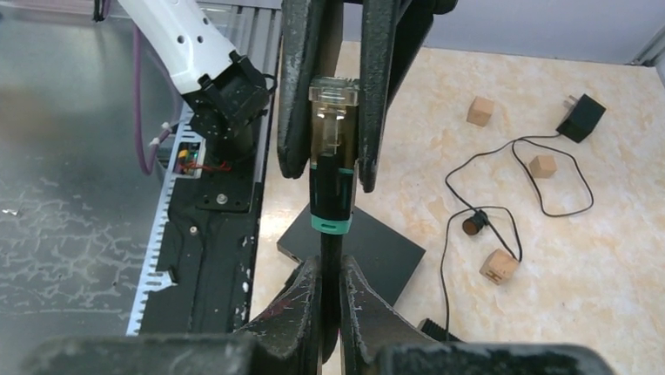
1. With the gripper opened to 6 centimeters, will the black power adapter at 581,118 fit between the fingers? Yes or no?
yes
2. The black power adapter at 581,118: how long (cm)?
7.6 centimeters
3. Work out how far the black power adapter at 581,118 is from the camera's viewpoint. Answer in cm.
59.1 centimeters
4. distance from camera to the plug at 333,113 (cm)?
8.7 centimeters
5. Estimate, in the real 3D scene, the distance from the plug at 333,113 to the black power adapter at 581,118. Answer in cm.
64.3 centimeters
